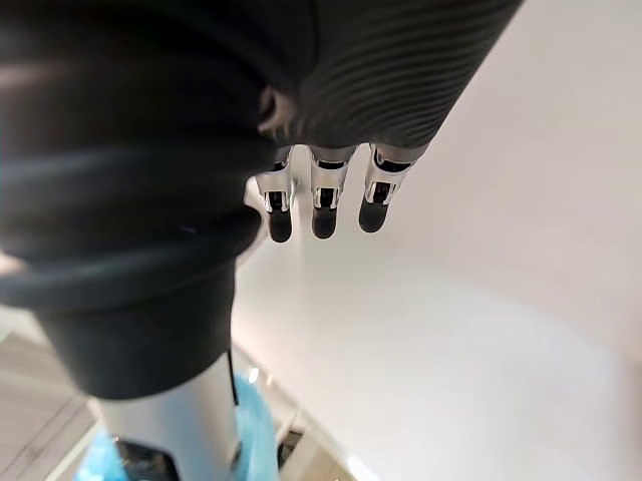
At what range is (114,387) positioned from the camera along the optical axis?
66 mm

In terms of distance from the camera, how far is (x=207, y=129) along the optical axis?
4.7 cm

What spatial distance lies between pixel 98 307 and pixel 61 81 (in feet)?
0.12

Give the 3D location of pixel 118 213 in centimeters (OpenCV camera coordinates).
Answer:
(-3.0, -0.6, 4.7)

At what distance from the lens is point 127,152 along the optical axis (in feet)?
0.14

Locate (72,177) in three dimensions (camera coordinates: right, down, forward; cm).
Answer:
(-3.3, -1.1, 4.2)

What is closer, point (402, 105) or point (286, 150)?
point (402, 105)

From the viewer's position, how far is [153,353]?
65 millimetres

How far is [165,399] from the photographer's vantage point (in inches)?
3.50

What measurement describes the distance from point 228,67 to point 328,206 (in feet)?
0.30

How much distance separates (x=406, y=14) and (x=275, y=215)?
15.2 cm

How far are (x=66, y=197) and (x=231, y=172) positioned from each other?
0.077ft

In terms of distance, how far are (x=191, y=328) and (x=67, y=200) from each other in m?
0.03

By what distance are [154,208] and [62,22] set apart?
25mm

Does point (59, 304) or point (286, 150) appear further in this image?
point (286, 150)

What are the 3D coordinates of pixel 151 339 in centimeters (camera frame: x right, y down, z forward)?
(-3.3, 1.8, 6.3)

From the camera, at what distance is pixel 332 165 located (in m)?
0.10

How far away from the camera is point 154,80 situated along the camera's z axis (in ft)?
0.13

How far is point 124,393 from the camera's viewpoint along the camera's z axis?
68 millimetres

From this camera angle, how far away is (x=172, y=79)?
1.60 inches
